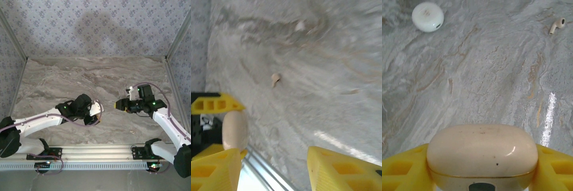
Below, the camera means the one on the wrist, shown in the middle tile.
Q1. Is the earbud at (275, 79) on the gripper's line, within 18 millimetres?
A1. no

